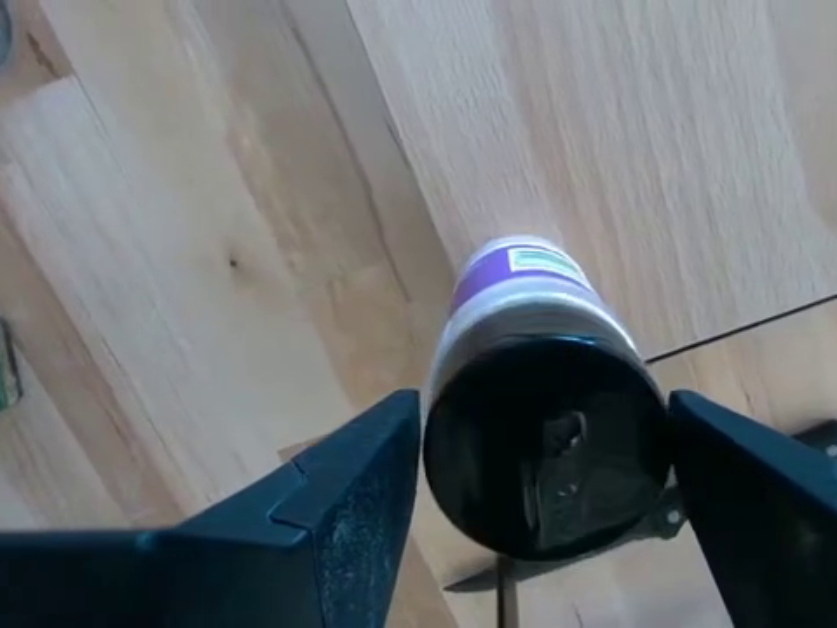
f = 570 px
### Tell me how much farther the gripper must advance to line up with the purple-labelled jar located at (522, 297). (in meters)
0.016 meters

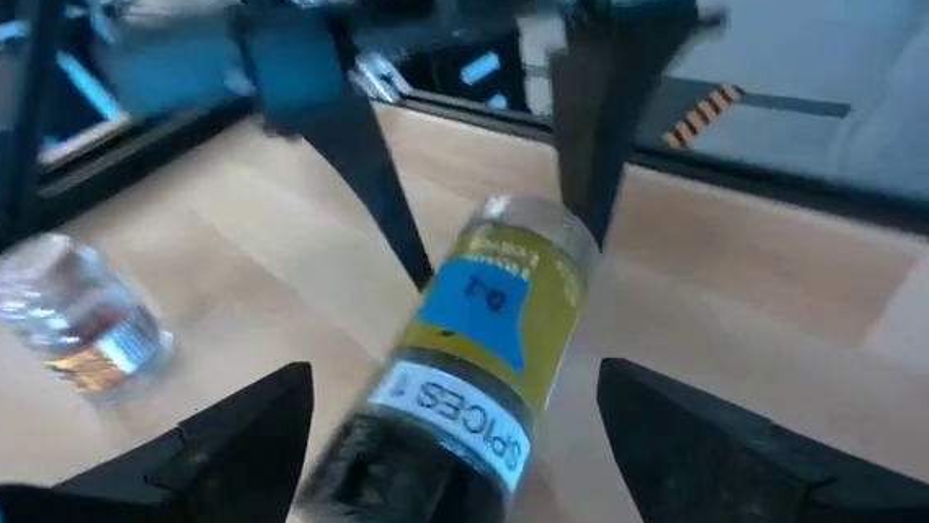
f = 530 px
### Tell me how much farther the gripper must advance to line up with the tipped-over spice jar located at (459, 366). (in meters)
0.010 meters

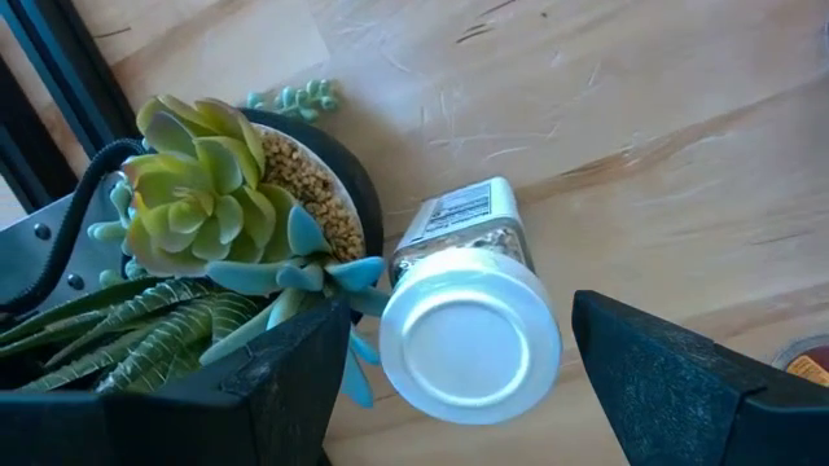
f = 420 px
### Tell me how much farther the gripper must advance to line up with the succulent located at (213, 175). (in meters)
0.031 meters

